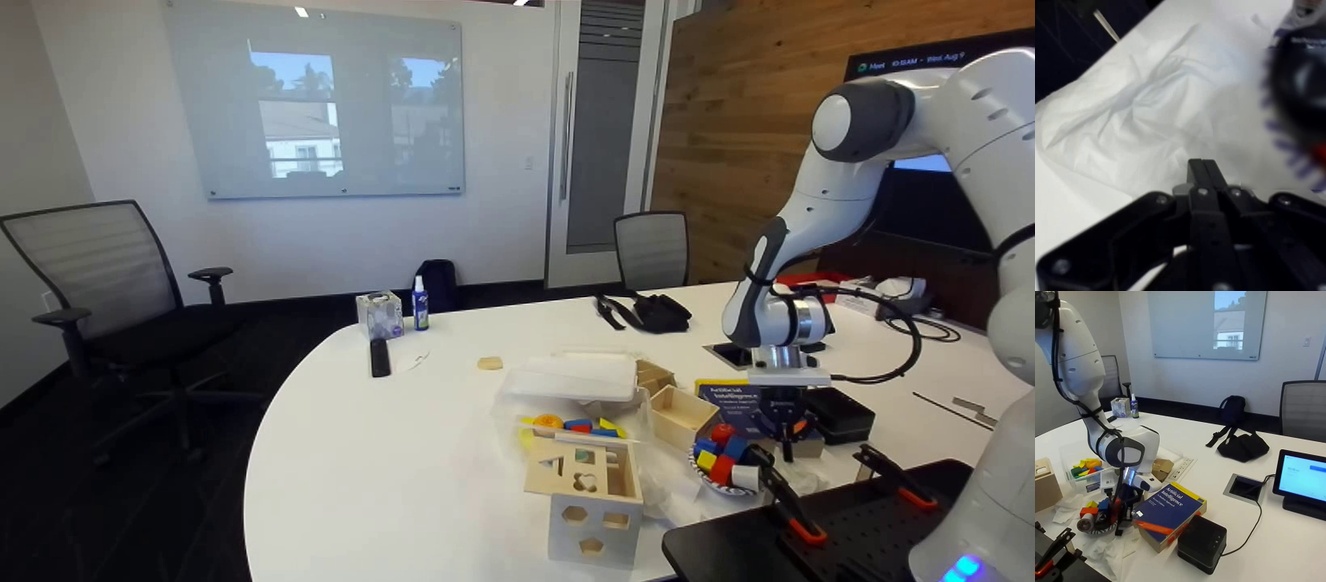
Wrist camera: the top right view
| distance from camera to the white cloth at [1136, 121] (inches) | 9 |
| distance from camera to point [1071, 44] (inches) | 44 |
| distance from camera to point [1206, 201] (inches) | 5 |
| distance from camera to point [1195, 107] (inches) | 9 |
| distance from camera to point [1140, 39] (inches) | 9 |
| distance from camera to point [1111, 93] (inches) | 9 |
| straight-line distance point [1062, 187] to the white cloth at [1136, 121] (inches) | 3 |
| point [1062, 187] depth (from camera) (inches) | 9 |
